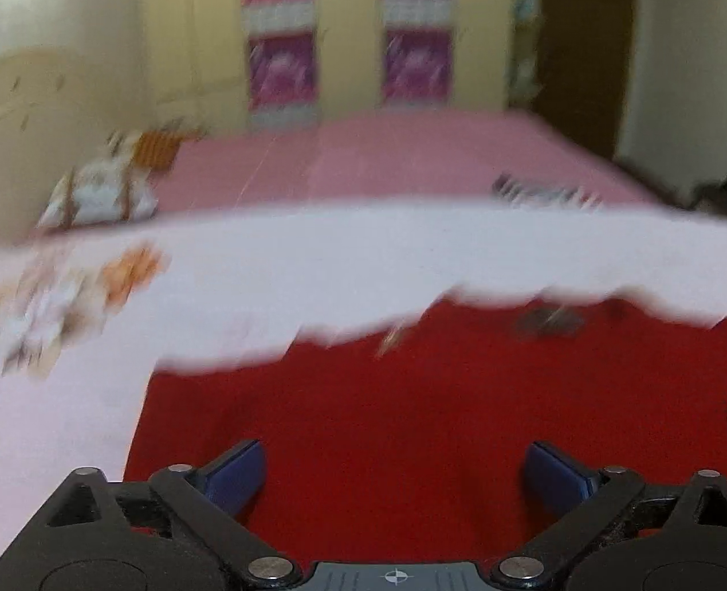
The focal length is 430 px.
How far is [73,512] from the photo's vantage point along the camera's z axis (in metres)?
0.072

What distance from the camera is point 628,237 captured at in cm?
34.1

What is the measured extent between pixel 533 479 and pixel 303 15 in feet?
8.278

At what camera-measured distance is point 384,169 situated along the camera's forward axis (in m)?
1.150

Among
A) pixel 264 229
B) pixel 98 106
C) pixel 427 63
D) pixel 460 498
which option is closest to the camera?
pixel 460 498

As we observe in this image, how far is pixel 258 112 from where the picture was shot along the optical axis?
7.604 ft

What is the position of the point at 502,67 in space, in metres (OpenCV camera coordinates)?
(0.800, -1.397, 2.228)

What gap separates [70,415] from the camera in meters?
0.205

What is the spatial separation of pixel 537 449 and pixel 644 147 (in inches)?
143.22

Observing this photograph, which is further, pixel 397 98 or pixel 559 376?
pixel 397 98

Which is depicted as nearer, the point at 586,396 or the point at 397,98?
the point at 586,396

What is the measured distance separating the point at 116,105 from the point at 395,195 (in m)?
1.649

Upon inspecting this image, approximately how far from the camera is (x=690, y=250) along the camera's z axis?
1.070ft

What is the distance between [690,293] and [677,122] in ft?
10.226

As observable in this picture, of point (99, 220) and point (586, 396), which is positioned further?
point (99, 220)

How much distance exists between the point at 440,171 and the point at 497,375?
1.012 metres

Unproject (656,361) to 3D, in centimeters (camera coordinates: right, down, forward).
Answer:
(16.3, 3.3, 19.6)

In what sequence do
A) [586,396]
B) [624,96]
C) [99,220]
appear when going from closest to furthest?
[586,396]
[99,220]
[624,96]

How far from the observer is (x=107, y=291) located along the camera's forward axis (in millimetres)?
306

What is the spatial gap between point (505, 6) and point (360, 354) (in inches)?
102.59

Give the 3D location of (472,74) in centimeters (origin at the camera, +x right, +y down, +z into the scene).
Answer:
(61.7, -133.5, 225.2)

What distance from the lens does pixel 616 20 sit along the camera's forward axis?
7.584 feet

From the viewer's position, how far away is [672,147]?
7.931ft
